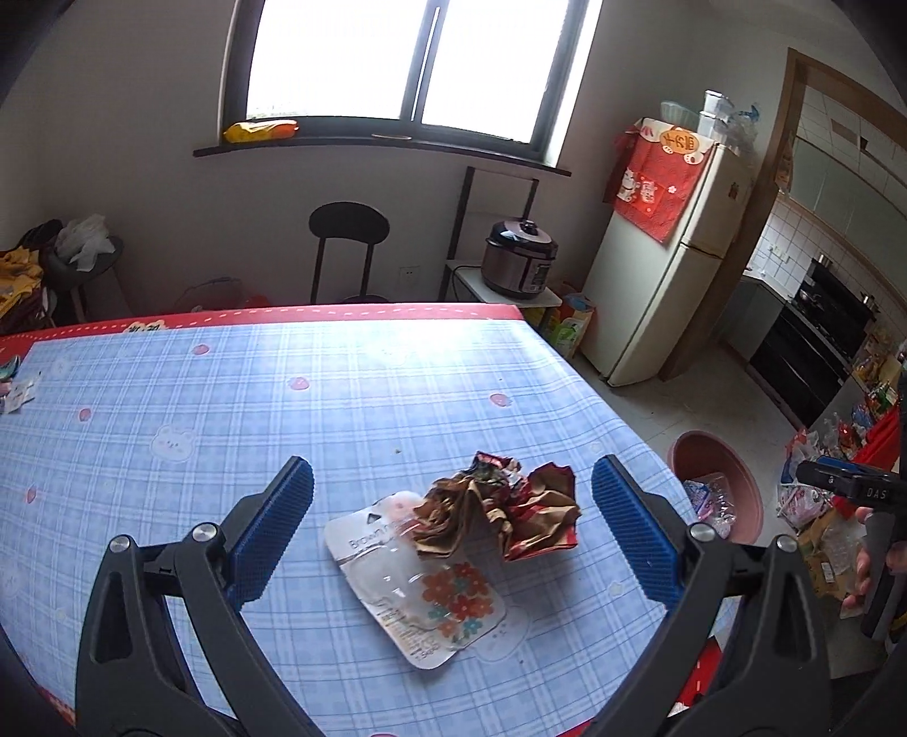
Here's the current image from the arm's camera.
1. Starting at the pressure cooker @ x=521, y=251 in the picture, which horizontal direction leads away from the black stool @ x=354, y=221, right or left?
right
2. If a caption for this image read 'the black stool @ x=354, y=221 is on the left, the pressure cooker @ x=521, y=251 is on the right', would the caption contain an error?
no
